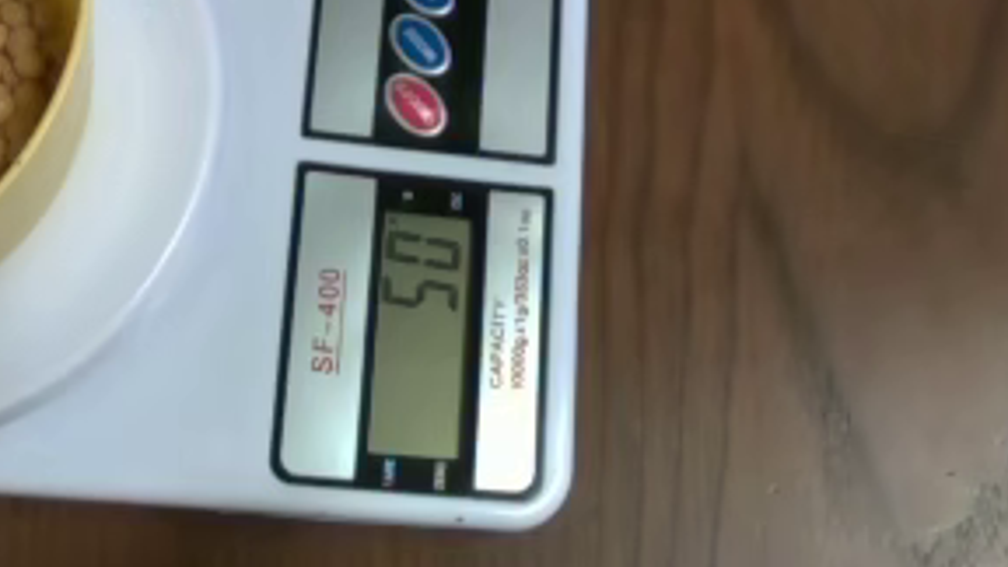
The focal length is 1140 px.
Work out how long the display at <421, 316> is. The actual length of the display at <421, 316> is close to 2.0 inches.
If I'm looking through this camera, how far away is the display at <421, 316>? From the look of it, the display at <421, 316> is 9.5 inches from the camera.
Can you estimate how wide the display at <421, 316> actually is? The display at <421, 316> is approximately 0.8 inches in width.
